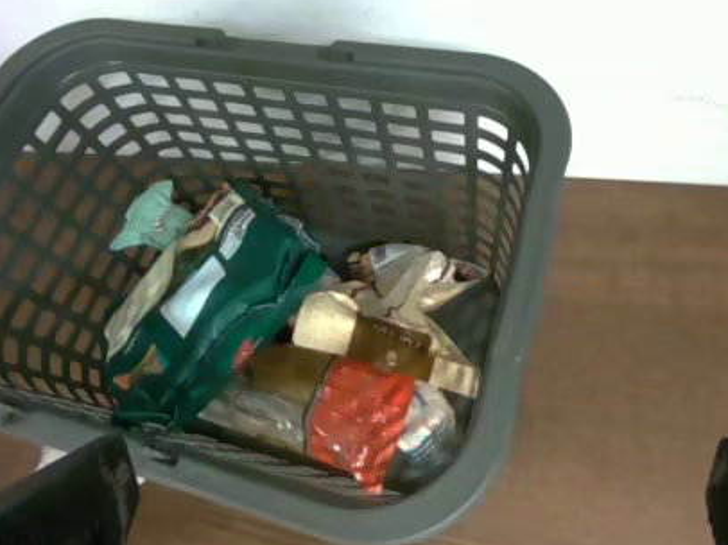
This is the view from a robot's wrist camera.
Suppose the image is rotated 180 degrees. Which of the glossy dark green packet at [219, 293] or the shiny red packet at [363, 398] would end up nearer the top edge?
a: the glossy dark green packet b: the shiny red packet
b

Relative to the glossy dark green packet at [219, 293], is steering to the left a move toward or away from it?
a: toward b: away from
a

